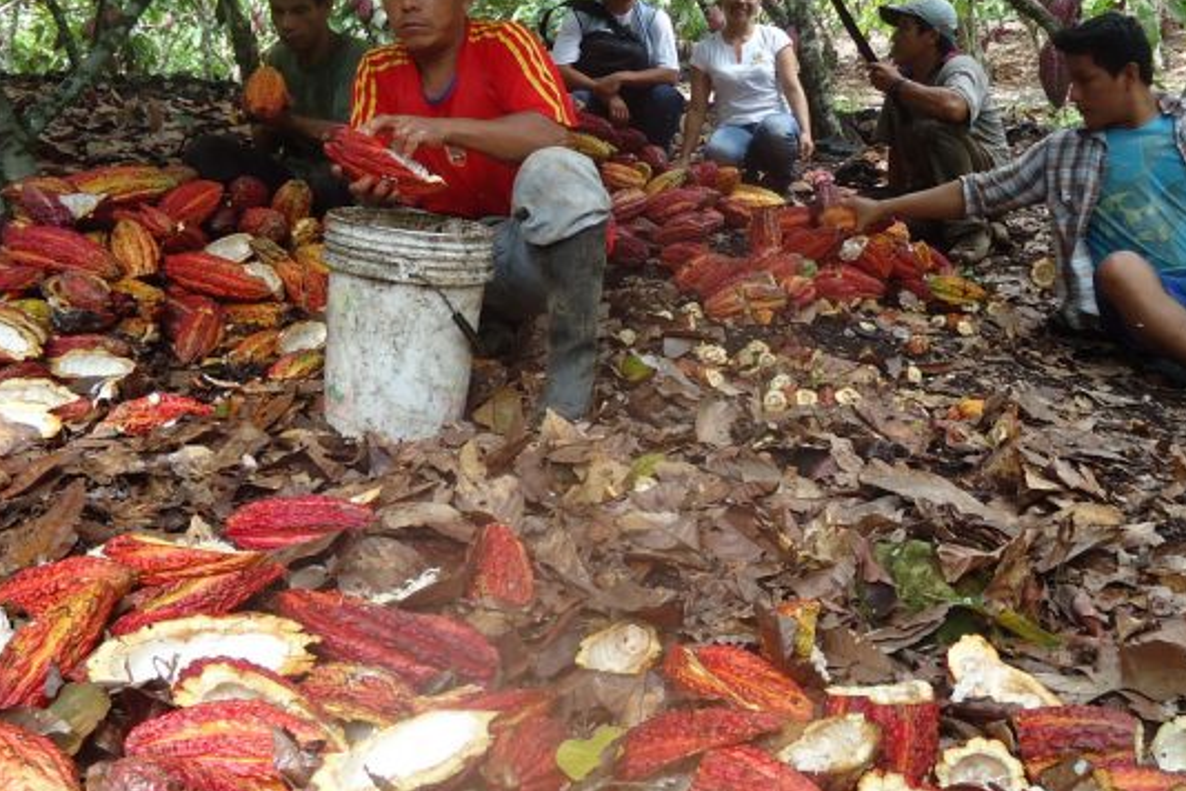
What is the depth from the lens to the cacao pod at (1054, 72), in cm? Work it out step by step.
Opposite edges: (1044, 44), (1061, 109)
Physical span across the view ~ 26.6 cm
Apparent span = sqrt((1061 - 1044)**2 + (109 - 44)**2) = 67 px
Focal length ~ 1090 px
Depth = focal length * physical span / apparent span = 1090 * 26.6 / 67 = 432.7 cm
